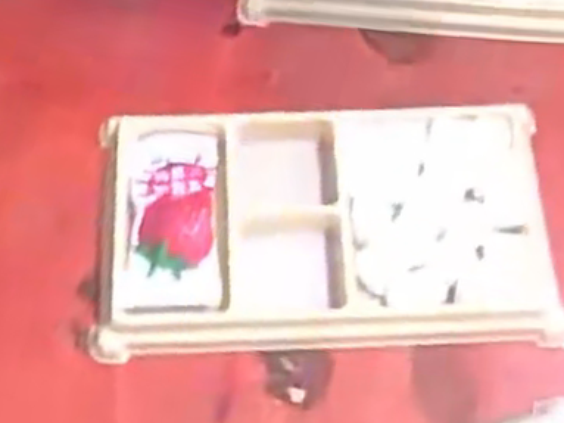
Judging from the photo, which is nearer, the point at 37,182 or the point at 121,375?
the point at 121,375

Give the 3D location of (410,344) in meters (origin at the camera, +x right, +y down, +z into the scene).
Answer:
(0.037, 0.038, 0.295)

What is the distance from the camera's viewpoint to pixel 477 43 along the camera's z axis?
0.34m

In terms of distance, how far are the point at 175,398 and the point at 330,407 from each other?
0.04m

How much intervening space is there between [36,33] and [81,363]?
121mm

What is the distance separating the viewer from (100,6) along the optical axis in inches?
13.89

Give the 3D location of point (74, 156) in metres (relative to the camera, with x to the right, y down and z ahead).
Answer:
(-0.067, -0.018, 0.322)

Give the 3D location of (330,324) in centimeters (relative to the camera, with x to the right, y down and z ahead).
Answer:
(1.4, 3.2, 28.8)

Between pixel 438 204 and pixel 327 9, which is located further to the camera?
pixel 327 9

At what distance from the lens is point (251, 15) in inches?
13.59

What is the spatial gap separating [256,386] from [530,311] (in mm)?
81

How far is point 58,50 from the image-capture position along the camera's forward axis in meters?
0.34

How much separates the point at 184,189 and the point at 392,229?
0.210 ft

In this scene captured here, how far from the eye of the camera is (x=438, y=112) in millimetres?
320

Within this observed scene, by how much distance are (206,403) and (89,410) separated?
3.3 centimetres

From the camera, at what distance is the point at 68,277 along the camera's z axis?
30.3 cm

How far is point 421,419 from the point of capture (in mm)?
287

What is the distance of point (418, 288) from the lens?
0.967 ft

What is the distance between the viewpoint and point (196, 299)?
0.954 ft

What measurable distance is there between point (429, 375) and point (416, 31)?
121 mm

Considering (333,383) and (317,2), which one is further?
(317,2)
